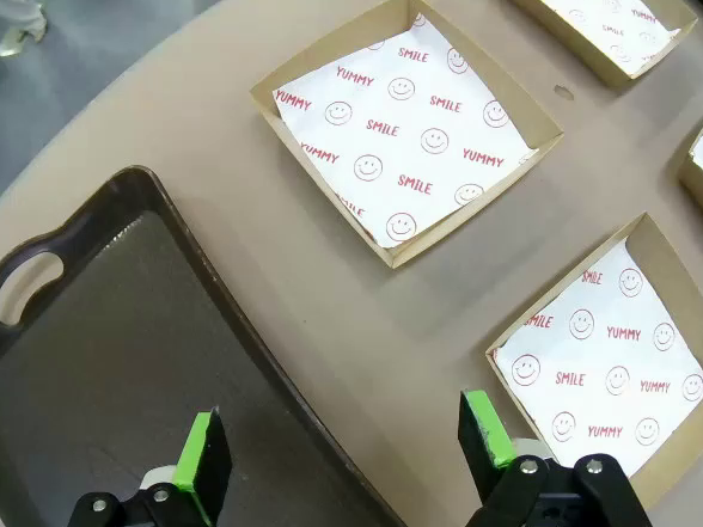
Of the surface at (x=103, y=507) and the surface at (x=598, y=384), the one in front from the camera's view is the surface at (x=103, y=507).
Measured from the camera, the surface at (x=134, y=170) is 24.9 cm away.
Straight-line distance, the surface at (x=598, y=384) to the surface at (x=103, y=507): 25.9 cm.
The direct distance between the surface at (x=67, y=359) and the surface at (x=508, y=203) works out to 31.8 cm.
